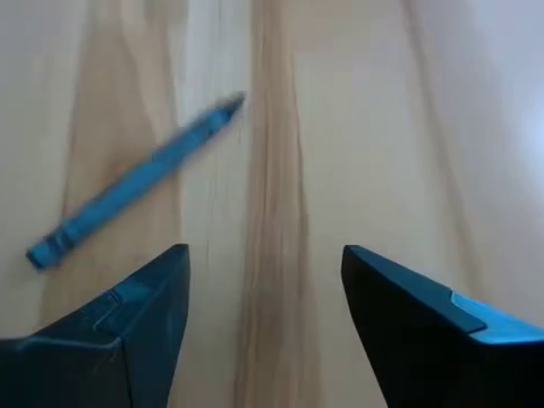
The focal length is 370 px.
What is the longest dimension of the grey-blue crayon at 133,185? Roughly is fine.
Approximately 9 cm.

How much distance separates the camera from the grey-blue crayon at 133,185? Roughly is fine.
I'd estimate 12 cm.

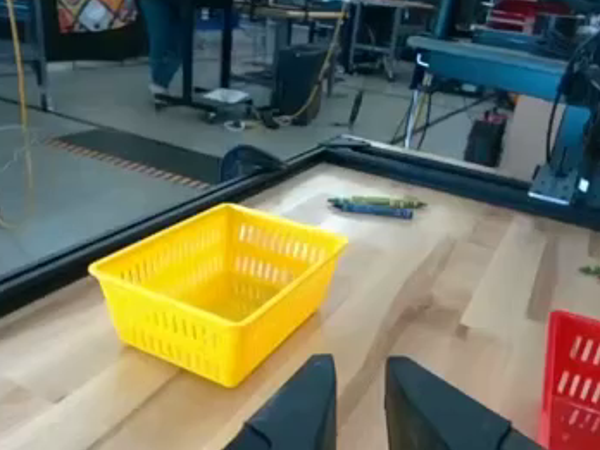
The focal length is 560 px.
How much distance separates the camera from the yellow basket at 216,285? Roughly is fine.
I'd estimate 44 cm.

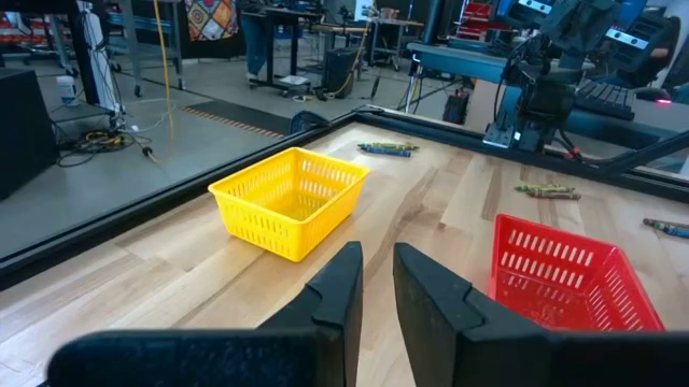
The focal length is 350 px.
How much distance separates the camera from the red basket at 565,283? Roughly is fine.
I'd estimate 34 cm.

